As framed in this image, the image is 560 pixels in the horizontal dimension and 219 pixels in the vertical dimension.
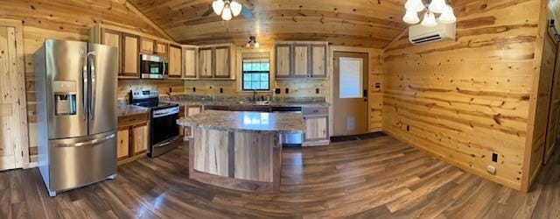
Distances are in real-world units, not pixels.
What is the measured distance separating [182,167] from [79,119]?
136cm

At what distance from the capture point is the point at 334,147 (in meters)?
4.95

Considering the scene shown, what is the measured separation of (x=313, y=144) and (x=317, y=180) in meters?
1.74

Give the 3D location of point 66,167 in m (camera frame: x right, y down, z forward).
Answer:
(-2.29, 0.62, 2.89)

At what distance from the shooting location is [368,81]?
19.9ft

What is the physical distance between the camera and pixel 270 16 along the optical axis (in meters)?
4.48

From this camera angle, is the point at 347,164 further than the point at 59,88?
Yes

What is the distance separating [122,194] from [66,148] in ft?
2.59

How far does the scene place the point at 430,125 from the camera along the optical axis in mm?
4520

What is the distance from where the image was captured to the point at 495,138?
3.32 meters

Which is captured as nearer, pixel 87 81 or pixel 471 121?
pixel 87 81

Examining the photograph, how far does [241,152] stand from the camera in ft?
9.80

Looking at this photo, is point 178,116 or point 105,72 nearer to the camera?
point 105,72

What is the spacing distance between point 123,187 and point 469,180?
4133 millimetres

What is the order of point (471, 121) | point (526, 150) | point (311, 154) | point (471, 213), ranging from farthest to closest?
point (311, 154) → point (471, 121) → point (526, 150) → point (471, 213)

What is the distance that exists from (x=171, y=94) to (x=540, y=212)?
5.86 metres

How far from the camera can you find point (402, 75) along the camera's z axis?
532cm

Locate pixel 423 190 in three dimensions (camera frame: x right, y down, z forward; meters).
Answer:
(1.60, 0.91, 3.02)

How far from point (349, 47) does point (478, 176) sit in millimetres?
3304

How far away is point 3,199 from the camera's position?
271 centimetres

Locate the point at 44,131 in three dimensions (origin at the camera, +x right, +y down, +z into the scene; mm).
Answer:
(-2604, 246, 2973)

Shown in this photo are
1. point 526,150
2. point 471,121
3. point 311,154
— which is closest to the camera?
point 526,150

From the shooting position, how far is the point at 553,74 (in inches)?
148
